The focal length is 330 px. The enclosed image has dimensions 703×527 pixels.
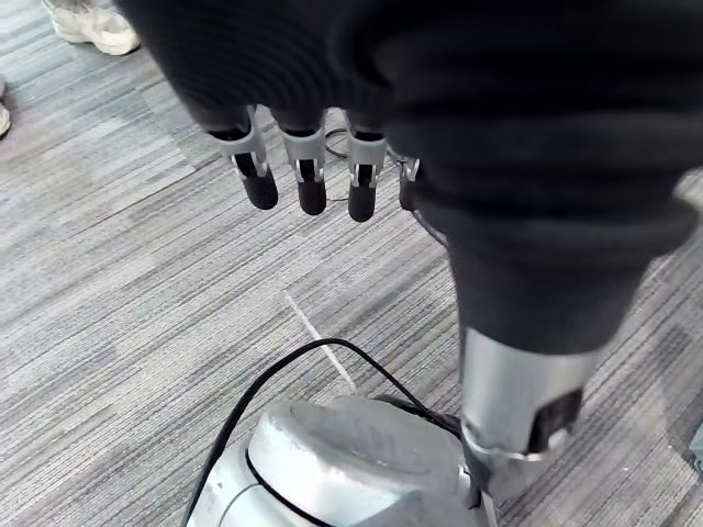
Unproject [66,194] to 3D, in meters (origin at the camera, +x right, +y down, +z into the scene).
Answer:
(-0.550, -0.150, 0.626)

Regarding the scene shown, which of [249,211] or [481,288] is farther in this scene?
[249,211]

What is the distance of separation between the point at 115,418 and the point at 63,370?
4.70 inches

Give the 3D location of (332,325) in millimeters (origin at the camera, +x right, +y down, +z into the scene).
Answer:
(-38, 72, 469)

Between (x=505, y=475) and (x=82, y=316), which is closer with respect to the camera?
(x=505, y=475)

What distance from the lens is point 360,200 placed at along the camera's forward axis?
0.549 feet

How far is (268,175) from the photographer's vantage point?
0.170 meters

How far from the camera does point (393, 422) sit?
8.33 inches

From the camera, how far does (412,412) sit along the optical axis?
397 mm

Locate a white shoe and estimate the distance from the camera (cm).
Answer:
(93, 22), 82.2 cm

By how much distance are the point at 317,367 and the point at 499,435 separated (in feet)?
1.293

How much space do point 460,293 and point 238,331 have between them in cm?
44.5

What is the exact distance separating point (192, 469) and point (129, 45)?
3.090 ft

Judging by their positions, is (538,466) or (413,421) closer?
(538,466)

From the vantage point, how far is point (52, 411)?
45.4 centimetres

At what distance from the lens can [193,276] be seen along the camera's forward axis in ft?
1.711

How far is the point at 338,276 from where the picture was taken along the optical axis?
501mm

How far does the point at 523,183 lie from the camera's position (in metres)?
0.060
